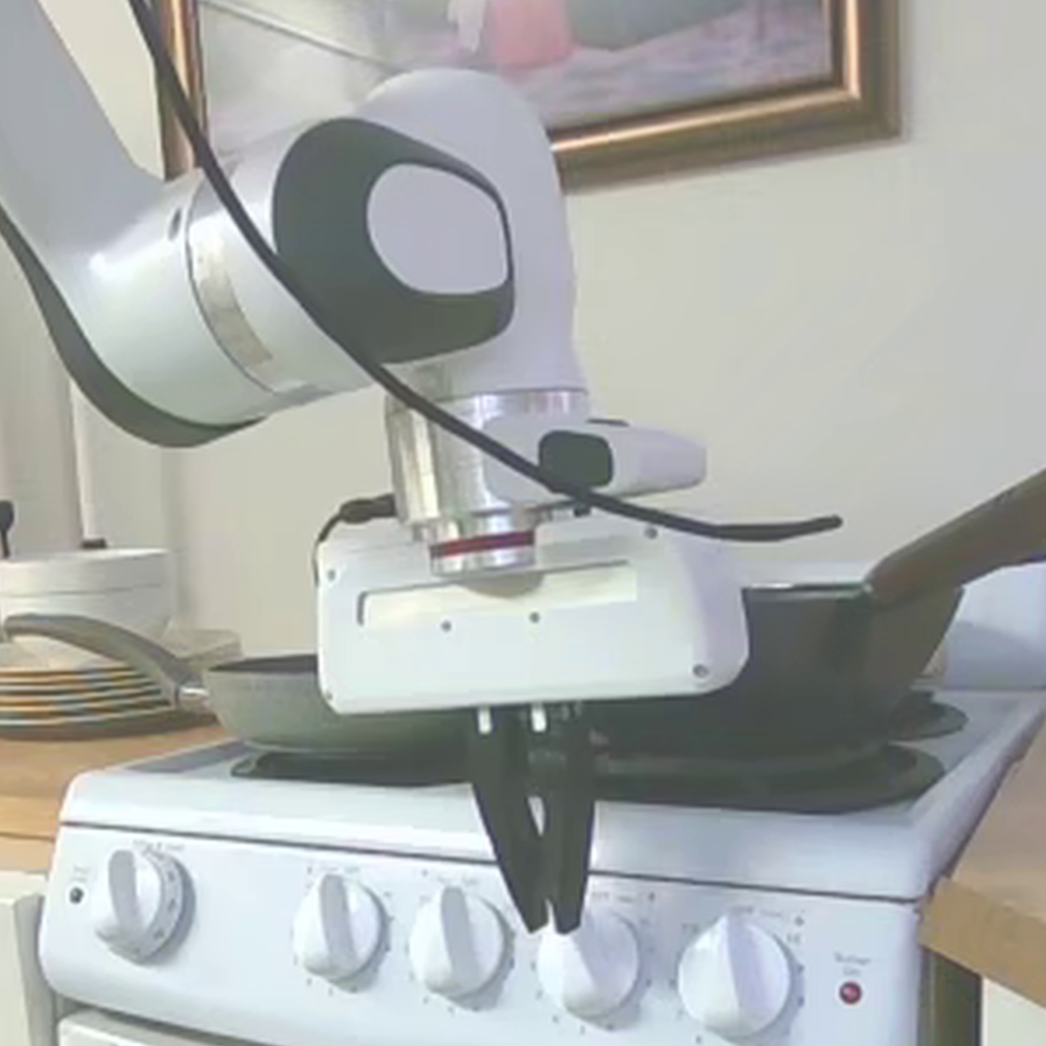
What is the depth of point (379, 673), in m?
0.61
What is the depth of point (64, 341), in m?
0.55
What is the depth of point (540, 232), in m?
0.55
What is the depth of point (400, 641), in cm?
60.7
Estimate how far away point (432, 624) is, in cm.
59.6
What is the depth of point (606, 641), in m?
0.55
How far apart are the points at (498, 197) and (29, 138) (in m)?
0.17
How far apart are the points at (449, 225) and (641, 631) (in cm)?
16.6
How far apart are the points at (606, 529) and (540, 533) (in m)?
0.03
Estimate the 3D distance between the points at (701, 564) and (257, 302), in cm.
18.7
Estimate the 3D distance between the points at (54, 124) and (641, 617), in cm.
28.7
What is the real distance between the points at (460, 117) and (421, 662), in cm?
22.0
